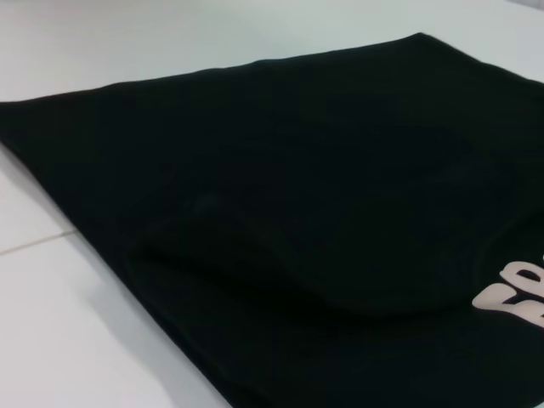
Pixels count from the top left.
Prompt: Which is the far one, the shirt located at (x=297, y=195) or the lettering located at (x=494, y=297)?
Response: shirt

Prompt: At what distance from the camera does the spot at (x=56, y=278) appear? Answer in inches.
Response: 11.1

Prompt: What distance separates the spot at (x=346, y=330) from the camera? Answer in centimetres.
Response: 26.4

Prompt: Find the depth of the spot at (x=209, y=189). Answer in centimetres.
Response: 35.9

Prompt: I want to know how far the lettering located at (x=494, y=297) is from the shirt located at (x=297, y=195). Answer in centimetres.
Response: 13.9

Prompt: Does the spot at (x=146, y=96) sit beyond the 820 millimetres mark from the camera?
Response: no

